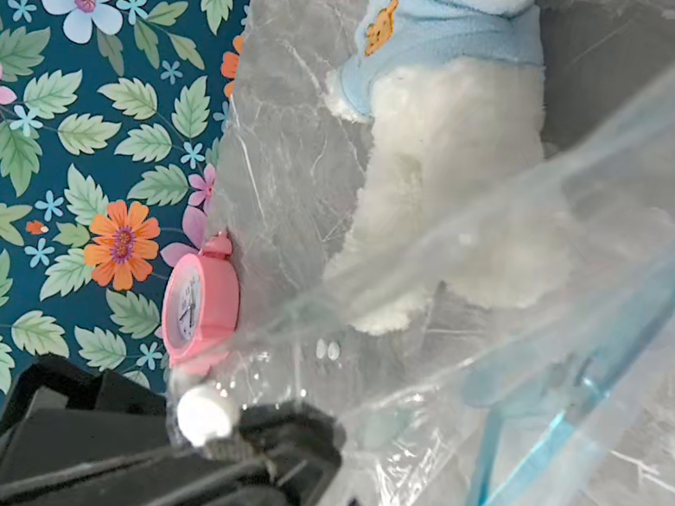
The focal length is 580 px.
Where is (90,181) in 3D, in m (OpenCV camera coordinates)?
(-0.302, -0.084, 0.692)

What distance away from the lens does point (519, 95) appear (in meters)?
0.301

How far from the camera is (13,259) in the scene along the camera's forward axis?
0.653 metres

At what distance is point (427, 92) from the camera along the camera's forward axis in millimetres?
317

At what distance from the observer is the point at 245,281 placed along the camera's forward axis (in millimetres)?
605

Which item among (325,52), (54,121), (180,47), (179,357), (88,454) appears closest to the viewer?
(88,454)

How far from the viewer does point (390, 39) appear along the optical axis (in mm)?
330

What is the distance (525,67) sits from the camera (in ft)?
1.013

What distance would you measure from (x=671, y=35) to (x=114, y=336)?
66.0cm

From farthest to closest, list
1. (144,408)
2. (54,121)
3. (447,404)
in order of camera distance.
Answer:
(54,121), (447,404), (144,408)

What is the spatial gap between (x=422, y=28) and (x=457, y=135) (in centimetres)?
6.2

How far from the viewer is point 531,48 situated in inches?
12.32

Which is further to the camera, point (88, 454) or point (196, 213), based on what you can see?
point (196, 213)

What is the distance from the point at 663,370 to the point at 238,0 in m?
0.684

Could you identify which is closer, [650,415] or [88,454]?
[88,454]

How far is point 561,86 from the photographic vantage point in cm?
35.4

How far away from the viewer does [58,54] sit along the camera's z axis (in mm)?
649

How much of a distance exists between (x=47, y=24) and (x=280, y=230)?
14.32 inches

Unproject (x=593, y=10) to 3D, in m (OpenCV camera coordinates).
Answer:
(0.151, -0.135, 0.345)

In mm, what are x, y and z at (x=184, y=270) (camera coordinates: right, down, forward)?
(-168, 16, 636)

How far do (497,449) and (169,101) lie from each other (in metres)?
0.580

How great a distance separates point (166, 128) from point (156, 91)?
1.76 inches

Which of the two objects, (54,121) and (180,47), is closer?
(54,121)
